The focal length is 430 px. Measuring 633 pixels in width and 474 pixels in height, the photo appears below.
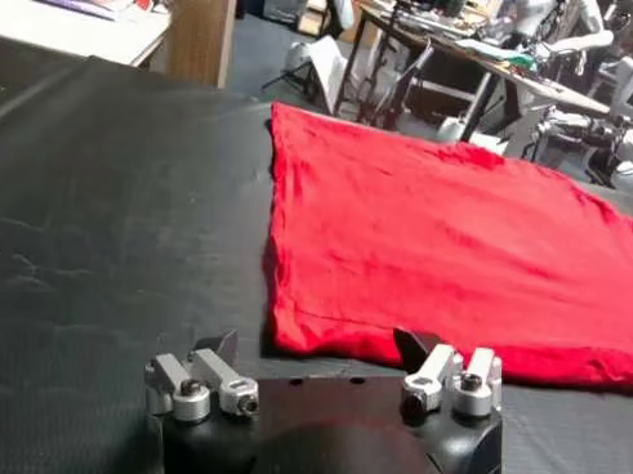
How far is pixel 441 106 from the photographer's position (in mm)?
3792

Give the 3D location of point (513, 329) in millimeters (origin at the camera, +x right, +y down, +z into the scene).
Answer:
(151, 70, 328)

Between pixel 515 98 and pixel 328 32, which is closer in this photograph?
pixel 515 98

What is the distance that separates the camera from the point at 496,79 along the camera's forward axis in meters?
2.302

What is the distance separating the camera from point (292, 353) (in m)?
0.245

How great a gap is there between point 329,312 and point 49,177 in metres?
0.232

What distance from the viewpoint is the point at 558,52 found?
2438 millimetres

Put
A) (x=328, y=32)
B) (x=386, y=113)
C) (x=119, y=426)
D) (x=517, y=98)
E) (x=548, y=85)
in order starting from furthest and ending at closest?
(x=328, y=32) > (x=517, y=98) > (x=386, y=113) > (x=548, y=85) > (x=119, y=426)

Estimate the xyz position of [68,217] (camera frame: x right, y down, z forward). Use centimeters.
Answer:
(-16.8, -1.4, 28.1)

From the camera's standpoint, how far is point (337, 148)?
0.514m

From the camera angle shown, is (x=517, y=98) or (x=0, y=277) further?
(x=517, y=98)

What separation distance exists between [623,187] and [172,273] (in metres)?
2.125

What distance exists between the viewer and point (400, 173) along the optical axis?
508mm

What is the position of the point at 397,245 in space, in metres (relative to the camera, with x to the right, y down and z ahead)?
(0.071, 0.007, 0.374)

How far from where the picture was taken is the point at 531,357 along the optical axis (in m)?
0.296

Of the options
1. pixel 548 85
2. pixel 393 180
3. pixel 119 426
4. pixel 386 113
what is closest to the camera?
pixel 119 426

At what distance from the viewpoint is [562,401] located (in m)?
0.283

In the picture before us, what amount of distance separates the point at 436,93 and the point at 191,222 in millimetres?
3850

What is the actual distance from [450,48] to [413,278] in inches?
75.64

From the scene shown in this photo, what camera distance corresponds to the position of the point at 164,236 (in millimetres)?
295

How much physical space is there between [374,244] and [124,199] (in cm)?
20.4

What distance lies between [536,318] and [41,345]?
346 millimetres

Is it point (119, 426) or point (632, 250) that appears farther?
point (632, 250)
